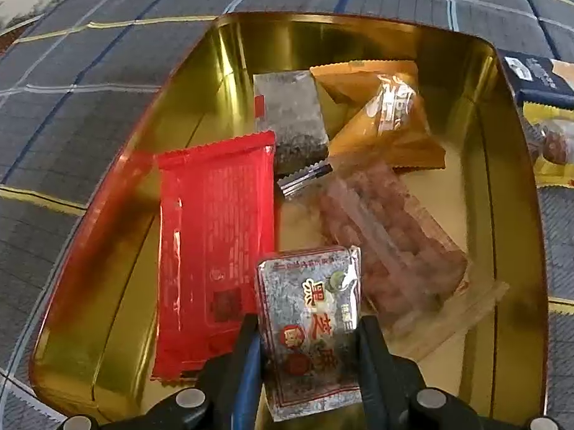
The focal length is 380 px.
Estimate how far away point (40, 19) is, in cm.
38.0
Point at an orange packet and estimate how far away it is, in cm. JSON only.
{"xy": [388, 118], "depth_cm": 18.8}
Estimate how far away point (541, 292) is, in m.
0.12
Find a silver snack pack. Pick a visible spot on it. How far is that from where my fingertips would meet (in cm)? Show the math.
Where the fingertips would meet: pixel (311, 328), depth ≈ 13.1 cm
Silver snack pack: pixel (310, 329), depth ≈ 10.8 cm
Forward = object depth - fingertip depth = 10.8 - 13.1 = -2.3 cm
Right of the fingertips ≈ 0.0 cm
Down from the fingertips ≈ -0.6 cm
Straight-line distance = √(forward² + right² + down²) = √((-2.3)² + 0.0² + (-0.6)²) = 2.4 cm
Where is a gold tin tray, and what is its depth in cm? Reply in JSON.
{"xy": [518, 205], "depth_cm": 15.1}
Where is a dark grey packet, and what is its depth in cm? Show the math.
Position in the image: (291, 118)
Edges: (256, 128), (322, 112)
Span in the image = √((322 - 256)² + (128 - 112)²) = 68 px
Physical span ≈ 3.5 cm
Depth = focal length × physical span / span in the image = 380 × 3.5 / 68 = 19.6 cm
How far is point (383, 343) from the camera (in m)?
0.10
